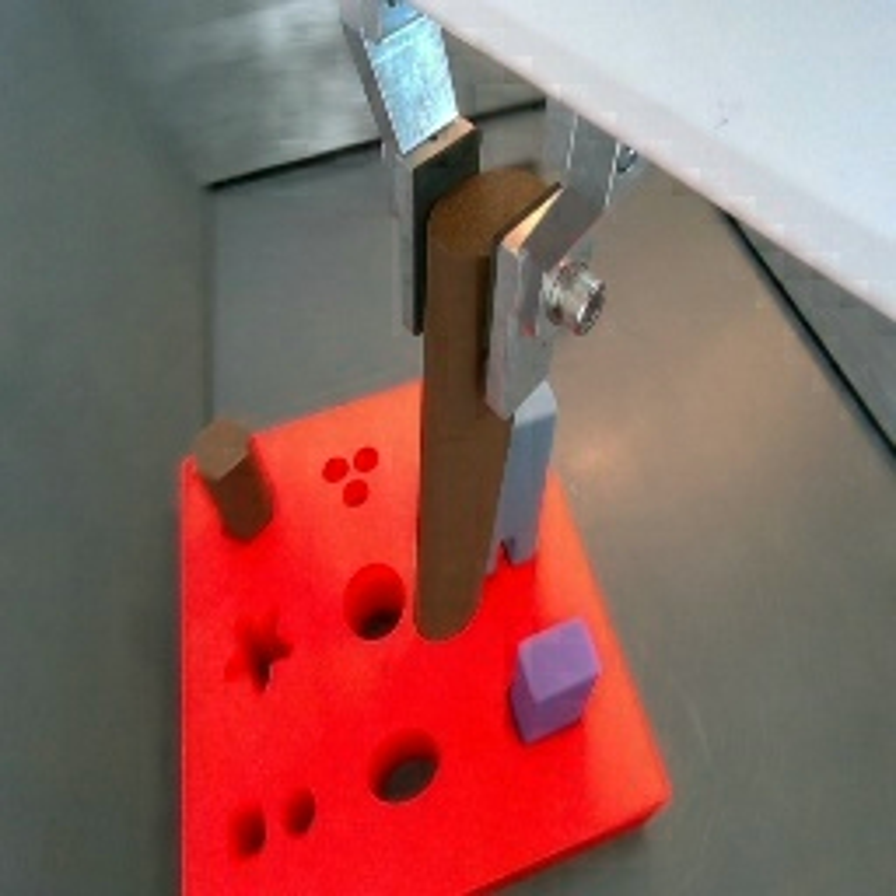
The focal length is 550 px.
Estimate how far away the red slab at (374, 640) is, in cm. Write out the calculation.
Real size: about 23.7 cm
Edge pixels: (183, 640), (614, 640)
Size in pixels = 614 - 183 = 431 px
Depth = focal length * real size / size in pixels = 550 * 23.7 / 431 = 30.2 cm
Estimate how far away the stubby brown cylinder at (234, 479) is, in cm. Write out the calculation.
Real size: about 2.9 cm
Edge pixels: (207, 489), (260, 471)
Size in pixels = sqrt((260 - 207)^2 + (489 - 471)^2) = 56 px
Depth = focal length * real size / size in pixels = 550 * 2.9 / 56 = 28.5 cm
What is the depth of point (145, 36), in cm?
55.2
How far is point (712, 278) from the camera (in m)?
0.487
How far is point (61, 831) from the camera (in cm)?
25.3
